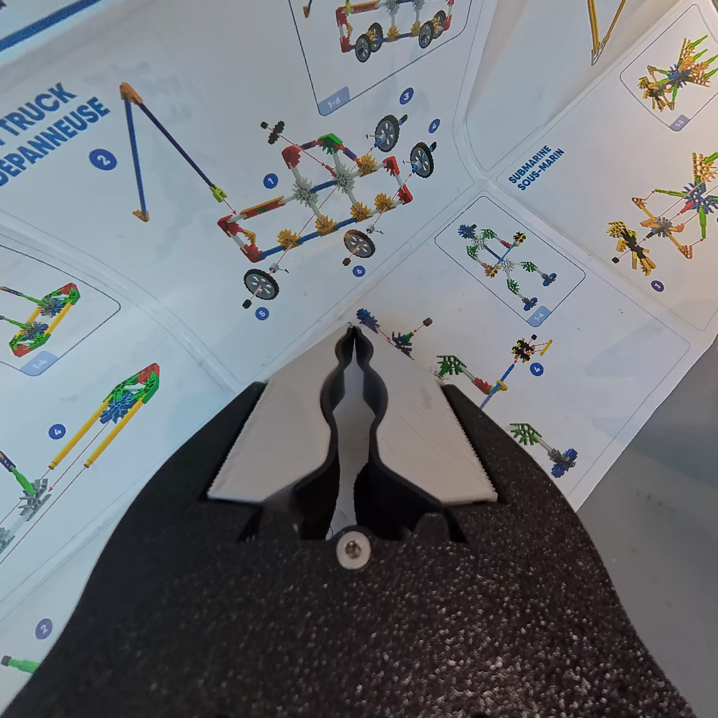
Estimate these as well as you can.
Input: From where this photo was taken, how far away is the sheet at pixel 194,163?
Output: roughly 11.0 centimeters
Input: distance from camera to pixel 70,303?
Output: roughly 12.7 centimeters
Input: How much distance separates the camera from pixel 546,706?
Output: roughly 3.7 centimeters
